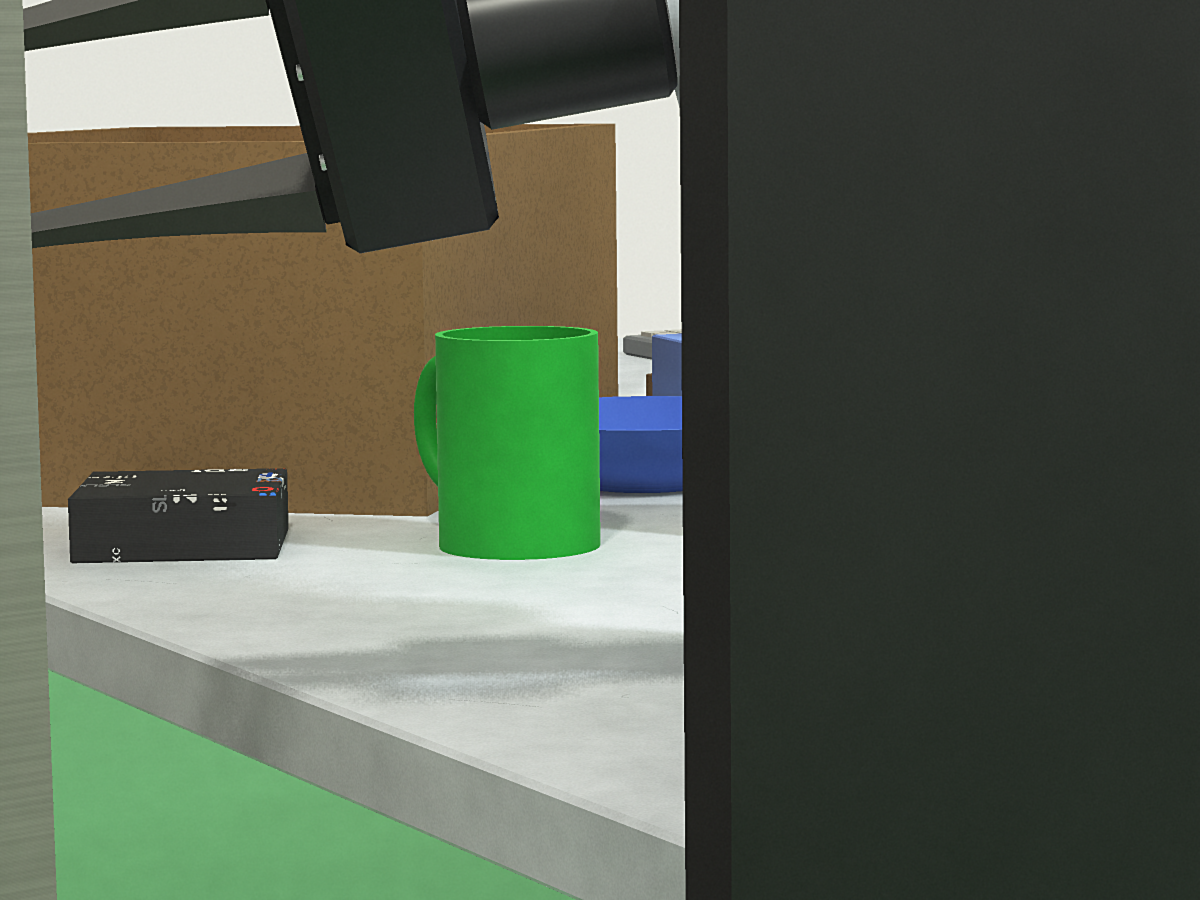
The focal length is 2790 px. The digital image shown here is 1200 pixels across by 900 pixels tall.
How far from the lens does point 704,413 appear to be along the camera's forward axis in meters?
0.690

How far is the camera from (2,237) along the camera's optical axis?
573 millimetres

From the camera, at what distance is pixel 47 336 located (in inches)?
51.24

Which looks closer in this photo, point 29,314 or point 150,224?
point 29,314

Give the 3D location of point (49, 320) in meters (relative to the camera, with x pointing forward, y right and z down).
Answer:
(1.300, -0.256, -0.060)

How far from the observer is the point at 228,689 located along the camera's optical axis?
954 mm

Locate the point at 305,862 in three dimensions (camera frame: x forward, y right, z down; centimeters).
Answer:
(298.5, -31.5, 44.1)

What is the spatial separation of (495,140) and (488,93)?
55.1 centimetres

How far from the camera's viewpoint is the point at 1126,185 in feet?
2.448

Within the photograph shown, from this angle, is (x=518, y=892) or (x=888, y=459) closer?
(x=888, y=459)

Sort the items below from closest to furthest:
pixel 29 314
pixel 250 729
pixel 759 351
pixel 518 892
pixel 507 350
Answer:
pixel 29 314
pixel 759 351
pixel 250 729
pixel 507 350
pixel 518 892

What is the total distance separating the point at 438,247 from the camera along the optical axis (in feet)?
4.201

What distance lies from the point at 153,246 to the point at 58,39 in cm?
47.2

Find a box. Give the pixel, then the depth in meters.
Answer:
(179, 515), 1.158 meters

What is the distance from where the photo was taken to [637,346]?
6.467 feet

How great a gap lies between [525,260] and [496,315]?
0.208 feet

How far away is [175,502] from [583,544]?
6.70 inches

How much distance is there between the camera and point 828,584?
0.704m
